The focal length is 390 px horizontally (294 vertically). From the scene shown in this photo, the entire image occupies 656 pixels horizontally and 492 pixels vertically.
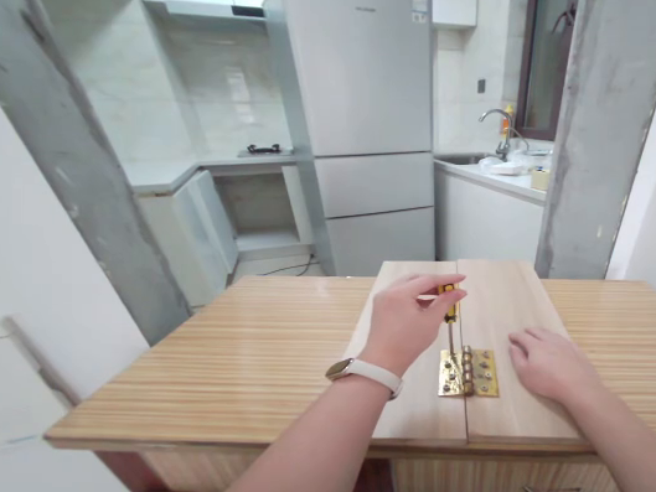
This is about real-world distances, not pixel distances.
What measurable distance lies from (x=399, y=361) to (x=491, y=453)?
189 mm

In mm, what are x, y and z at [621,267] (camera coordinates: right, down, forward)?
(674, 62, 762)

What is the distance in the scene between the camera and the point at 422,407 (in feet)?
1.384

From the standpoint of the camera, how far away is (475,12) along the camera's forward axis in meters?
2.091

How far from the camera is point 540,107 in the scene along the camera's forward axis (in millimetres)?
2036

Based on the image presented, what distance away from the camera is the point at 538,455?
1.182 feet

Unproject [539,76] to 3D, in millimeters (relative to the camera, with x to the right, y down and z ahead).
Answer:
(1099, -1208, 1925)

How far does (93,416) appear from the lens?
0.551 metres

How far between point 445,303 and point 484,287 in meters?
0.338

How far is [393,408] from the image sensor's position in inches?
17.07

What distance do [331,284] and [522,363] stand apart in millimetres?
519

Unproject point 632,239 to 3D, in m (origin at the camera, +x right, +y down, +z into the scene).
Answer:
(0.668, -0.027, 0.723)

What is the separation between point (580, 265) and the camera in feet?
2.811

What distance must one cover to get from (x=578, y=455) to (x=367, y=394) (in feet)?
0.881

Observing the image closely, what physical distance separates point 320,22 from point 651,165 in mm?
1260

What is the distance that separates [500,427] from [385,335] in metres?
0.193

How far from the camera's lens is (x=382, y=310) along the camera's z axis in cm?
38.5

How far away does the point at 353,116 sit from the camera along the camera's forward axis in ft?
5.170
